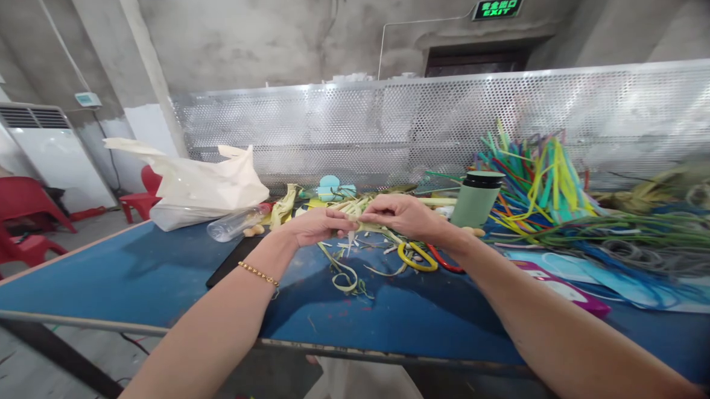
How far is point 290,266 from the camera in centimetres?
33.2

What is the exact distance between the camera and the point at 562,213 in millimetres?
594

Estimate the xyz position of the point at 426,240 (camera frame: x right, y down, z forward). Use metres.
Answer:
(0.088, 0.070, 0.269)

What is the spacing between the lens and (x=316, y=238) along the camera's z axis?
0.993ft

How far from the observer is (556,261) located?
412 millimetres

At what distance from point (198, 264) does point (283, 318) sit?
225 millimetres

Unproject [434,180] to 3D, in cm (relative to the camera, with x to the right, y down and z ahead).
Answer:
(36.9, -12.2, 102.0)

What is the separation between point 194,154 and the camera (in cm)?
62.9

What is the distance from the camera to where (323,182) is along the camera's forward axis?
0.731 meters

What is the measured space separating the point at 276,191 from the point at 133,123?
261.0 cm

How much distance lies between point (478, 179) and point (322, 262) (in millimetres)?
424

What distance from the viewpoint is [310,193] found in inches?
29.32

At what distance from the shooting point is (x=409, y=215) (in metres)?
0.274

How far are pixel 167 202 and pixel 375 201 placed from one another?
50.7 centimetres

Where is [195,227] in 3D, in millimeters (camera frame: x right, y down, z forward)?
(-453, 106, 454)

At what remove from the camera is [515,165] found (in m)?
0.725

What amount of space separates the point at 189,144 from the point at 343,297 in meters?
0.847
